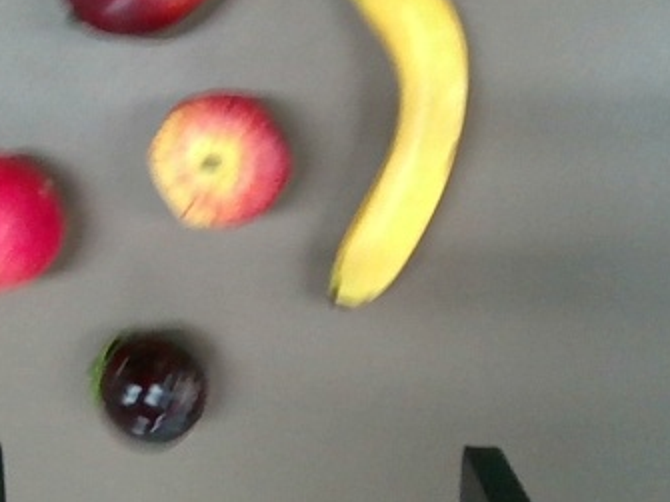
Question: Rejecting the object shown higher in the frame, which of the plain dark red fruit at (151, 385) or the banana would be chosen? Return JSON.
Answer: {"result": "the plain dark red fruit"}

Question: If a vertical crop line were drawn between the banana and the plain dark red fruit at (151, 385), which side, right or left, should you keep to retain the banana? Return JSON.
Answer: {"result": "right"}

Question: Which word wrongly describes where the banana is relative to the plain dark red fruit at (151, 385), right or left? Return JSON.
Answer: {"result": "left"}

